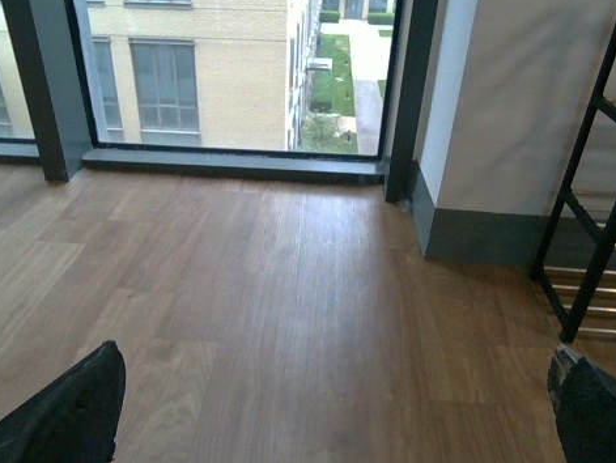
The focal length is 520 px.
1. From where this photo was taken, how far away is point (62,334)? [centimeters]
81.4 centimeters
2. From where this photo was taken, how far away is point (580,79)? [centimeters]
84.0 centimeters
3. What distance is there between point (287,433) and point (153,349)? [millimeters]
255 millimeters
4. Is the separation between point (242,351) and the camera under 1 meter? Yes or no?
yes
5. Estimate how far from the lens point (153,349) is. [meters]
0.785 meters
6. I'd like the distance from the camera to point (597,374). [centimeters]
8.7 centimeters
